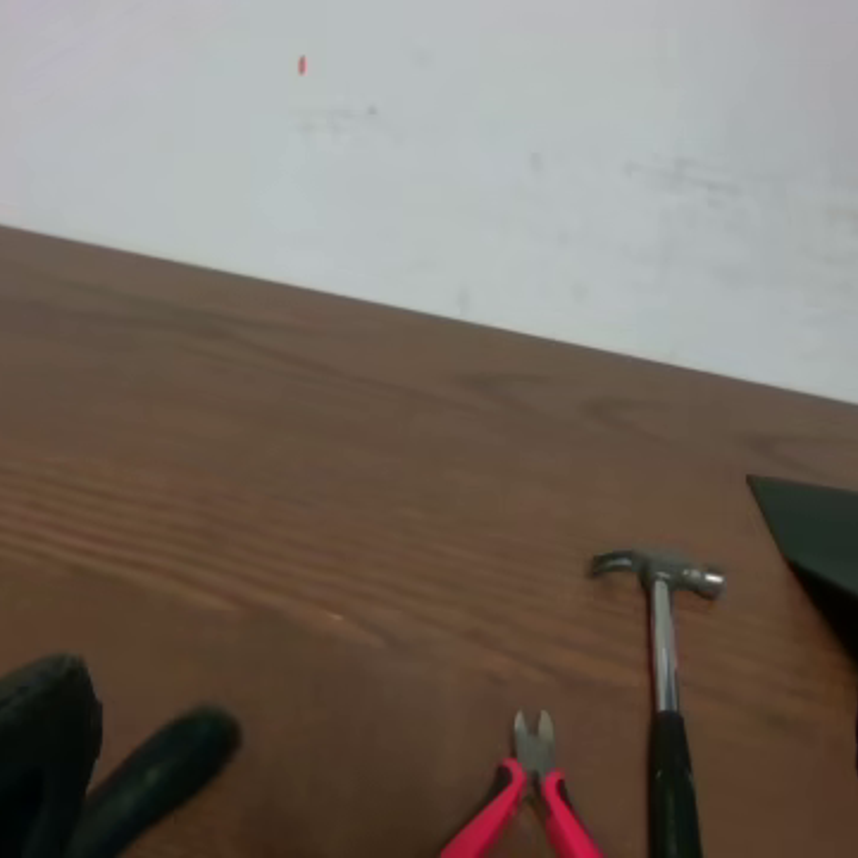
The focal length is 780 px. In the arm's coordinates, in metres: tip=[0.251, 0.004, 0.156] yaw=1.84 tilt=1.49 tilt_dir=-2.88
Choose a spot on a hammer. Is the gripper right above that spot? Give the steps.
Hammer: at (663, 692)
Going straight down, the gripper lands: below the picture
Offset right in the picture ≈ 0.104 m
Offset up in the picture ≈ 0.157 m
Picture right, in the arm's axes = (cos(yaw), sin(yaw)) = (cos(1.84), sin(1.84)) = (-0.266, 0.964)
Picture up, in the arm's axes = (-sin(yaw), cos(yaw)) = (-0.964, -0.266)
Move = offset right × picture right + offset up × picture up = 0.104 × (-0.266, 0.964) + 0.157 × (-0.964, -0.266) = (-0.179, 0.058) m
Target = tip + move = (0.251, 0.004) + (-0.179, 0.058) = (0.072, 0.062) m
Distance to move = √((-0.179)² + 0.058²) = 0.188 m
Lined up (within 0.02 m)? 0.188 ≥ 0.02, so no
